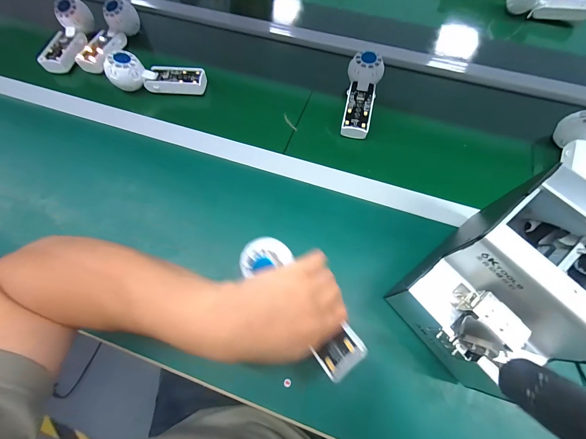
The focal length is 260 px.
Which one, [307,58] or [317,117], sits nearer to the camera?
[317,117]

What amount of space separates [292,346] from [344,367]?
74 mm

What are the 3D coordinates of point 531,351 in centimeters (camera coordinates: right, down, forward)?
(22.1, 12.3, 23.9)

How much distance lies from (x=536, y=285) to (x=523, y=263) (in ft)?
0.062

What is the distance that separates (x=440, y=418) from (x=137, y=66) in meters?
0.700

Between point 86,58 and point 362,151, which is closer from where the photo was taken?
point 362,151

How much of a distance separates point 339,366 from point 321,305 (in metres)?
0.068

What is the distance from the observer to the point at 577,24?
1.904ft

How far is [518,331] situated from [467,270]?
6.4 cm

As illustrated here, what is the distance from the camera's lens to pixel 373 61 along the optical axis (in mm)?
453

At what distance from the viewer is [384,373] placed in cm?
31.6

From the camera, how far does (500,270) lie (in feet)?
0.732

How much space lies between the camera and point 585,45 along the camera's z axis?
0.617m

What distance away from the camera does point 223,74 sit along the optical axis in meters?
0.522

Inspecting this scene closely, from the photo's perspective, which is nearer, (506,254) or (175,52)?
(506,254)

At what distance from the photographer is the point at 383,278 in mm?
343

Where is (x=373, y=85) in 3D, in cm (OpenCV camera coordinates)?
(14.3, -24.0, 46.0)

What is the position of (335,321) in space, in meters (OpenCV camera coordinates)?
(0.041, 0.100, 0.253)

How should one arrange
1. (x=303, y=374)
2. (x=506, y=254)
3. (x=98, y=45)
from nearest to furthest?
(x=506, y=254)
(x=303, y=374)
(x=98, y=45)

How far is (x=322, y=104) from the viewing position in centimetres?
49.0

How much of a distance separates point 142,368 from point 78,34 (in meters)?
1.091

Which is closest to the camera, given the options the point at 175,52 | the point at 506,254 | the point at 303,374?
the point at 506,254

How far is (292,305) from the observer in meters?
0.222
